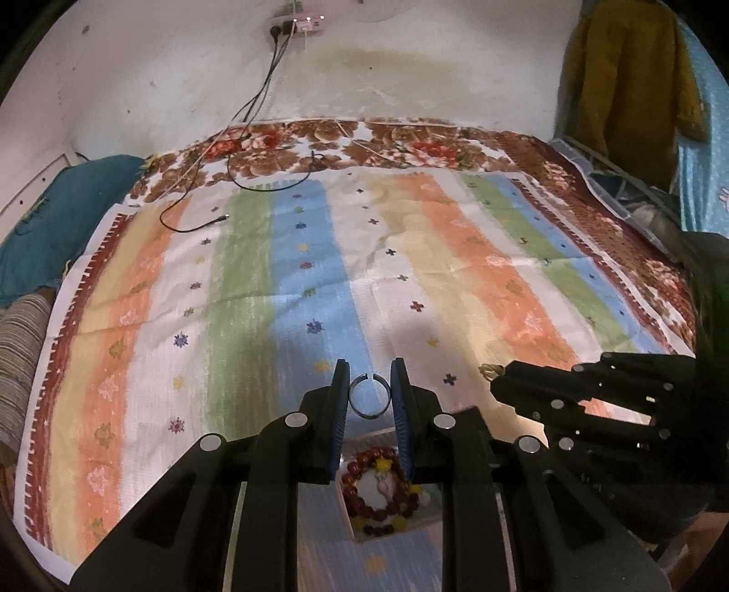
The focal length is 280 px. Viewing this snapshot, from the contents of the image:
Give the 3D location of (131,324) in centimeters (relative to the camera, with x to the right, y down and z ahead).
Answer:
(-37.1, 3.8, 31.9)

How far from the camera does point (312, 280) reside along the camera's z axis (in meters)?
0.41

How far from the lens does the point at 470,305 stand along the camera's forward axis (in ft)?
1.31

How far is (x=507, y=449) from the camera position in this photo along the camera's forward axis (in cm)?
6.7

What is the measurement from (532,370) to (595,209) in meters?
1.03

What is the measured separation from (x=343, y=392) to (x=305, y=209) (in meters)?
0.51

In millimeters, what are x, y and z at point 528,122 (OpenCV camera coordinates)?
(710, -791, 910)

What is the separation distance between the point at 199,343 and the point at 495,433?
1.251ft

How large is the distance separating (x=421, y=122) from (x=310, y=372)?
96.2 centimetres

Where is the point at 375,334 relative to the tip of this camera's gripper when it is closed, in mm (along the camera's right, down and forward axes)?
(9, 9, 227)

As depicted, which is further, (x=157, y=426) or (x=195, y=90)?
(x=195, y=90)

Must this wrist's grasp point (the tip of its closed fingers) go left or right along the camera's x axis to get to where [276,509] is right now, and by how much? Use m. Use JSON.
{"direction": "left", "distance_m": 0.020}

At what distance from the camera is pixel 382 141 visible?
0.78 meters

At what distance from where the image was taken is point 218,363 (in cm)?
30.4

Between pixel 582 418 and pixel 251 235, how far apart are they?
530mm

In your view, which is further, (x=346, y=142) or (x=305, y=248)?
(x=346, y=142)

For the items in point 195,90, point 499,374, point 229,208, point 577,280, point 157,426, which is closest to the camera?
point 499,374

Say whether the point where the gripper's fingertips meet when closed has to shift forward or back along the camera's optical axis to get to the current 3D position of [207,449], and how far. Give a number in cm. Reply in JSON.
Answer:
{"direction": "back", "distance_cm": 6.8}

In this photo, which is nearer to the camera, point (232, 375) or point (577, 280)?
point (232, 375)

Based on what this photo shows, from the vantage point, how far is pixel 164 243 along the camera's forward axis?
0.45 metres

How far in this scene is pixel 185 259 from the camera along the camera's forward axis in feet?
1.39

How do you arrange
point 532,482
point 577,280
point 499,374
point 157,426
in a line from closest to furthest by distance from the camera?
1. point 532,482
2. point 499,374
3. point 157,426
4. point 577,280

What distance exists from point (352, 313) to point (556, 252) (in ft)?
1.65

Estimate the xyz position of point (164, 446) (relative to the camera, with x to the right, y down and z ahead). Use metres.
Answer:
(-0.228, 0.164, 0.218)

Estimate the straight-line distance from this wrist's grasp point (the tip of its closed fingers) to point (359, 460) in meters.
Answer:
0.16

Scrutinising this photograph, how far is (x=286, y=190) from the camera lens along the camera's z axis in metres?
0.60

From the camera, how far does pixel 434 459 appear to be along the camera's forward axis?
0.221ft
